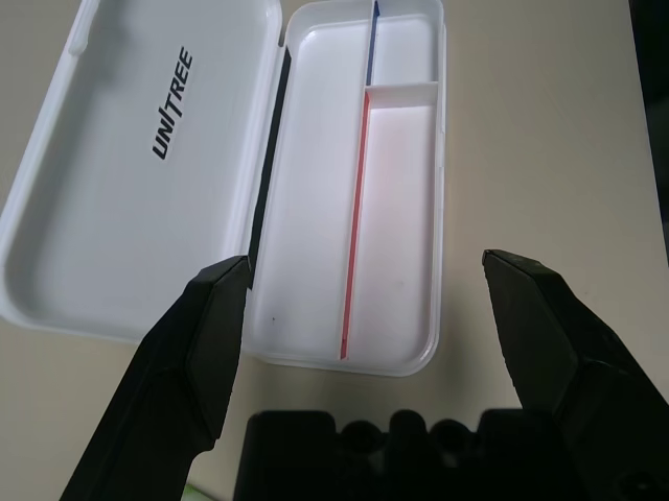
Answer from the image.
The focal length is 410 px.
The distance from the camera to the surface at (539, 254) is 0.175 m.
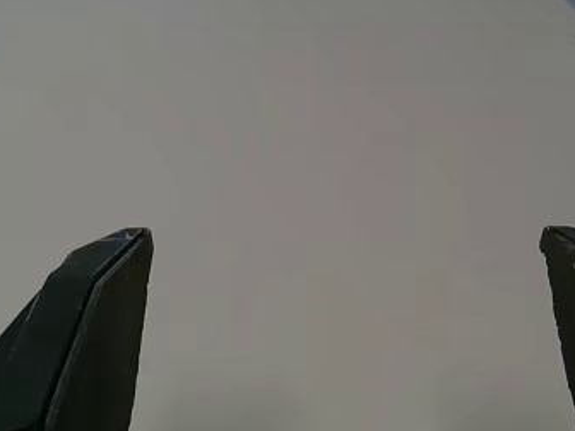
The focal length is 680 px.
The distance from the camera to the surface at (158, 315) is 0.207 m.
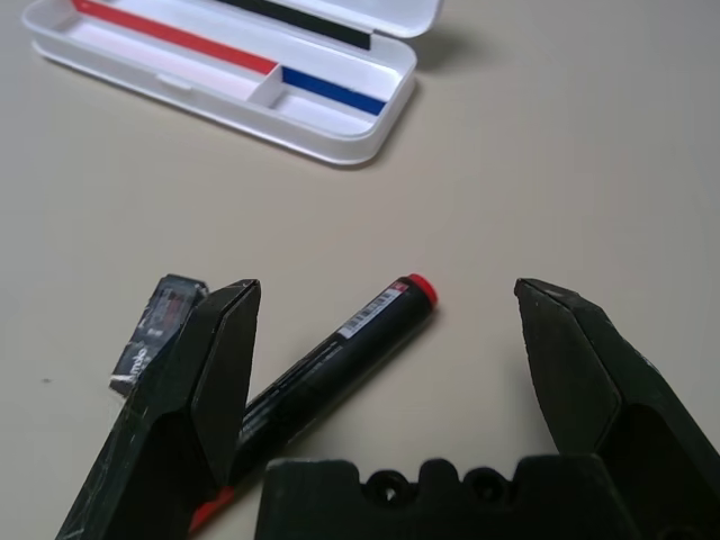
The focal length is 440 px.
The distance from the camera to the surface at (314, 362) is 0.143 m.
